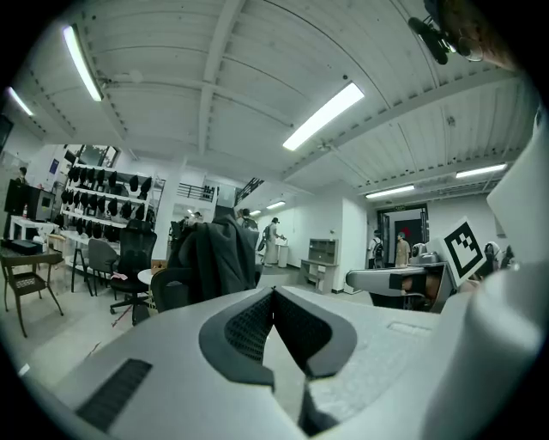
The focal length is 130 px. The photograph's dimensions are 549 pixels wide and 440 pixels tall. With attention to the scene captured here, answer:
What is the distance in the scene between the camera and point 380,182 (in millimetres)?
2766

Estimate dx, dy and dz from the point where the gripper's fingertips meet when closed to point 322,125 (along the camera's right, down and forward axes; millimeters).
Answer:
(564, -1188, 1131)

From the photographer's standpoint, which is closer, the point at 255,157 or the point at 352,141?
the point at 352,141

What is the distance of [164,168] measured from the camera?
451.7 cm

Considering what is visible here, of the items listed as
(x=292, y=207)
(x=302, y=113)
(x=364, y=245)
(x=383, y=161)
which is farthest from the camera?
(x=292, y=207)

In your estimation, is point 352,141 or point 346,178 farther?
point 346,178

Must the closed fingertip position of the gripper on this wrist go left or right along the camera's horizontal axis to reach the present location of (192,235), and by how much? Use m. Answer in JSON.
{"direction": "left", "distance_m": 0.279}

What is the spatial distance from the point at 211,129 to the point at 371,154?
118.70 inches

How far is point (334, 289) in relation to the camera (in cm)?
289.7

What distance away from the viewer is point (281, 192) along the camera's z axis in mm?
4477

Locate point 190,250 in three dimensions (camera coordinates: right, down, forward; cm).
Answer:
(-27.8, 9.4, 39.5)

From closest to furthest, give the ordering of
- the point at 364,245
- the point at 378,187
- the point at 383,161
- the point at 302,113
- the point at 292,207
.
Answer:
the point at 302,113
the point at 383,161
the point at 378,187
the point at 364,245
the point at 292,207

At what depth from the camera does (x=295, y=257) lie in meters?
4.273

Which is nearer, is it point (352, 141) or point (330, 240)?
point (352, 141)

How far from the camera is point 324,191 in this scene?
3.592 m

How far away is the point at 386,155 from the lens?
1860 mm

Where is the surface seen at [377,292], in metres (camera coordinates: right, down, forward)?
(0.133, 0.089, 0.128)

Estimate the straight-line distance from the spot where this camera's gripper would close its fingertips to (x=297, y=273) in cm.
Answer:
378.4

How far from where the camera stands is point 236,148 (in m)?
2.442

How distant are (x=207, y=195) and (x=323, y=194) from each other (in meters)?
6.674

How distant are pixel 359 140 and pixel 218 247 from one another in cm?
257.8

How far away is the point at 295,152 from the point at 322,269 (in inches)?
107.65

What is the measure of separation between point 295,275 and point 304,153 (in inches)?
122.34

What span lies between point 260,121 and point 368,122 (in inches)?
63.39

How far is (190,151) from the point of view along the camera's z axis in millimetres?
2262

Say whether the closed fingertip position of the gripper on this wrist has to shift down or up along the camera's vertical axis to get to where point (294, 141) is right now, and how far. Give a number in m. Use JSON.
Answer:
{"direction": "up", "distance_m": 1.167}

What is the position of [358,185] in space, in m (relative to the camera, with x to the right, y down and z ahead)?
(2.452, -1.075, 3.219)
